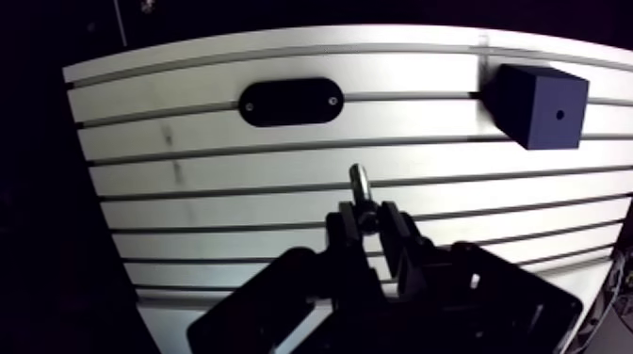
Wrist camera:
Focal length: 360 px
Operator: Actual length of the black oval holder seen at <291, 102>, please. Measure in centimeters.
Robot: Roughly 10.5 centimeters at its longest.
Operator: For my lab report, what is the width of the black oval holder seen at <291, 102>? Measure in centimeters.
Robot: I'd say 4.5 centimeters.
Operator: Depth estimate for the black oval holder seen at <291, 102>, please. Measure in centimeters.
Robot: 34.7 centimeters or so.
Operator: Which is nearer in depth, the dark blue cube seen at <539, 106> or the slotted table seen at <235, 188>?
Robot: The dark blue cube, it seems.
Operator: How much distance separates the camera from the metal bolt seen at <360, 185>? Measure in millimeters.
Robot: 190 millimeters, roughly.
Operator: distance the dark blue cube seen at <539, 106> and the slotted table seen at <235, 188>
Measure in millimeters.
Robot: approx 335 millimeters
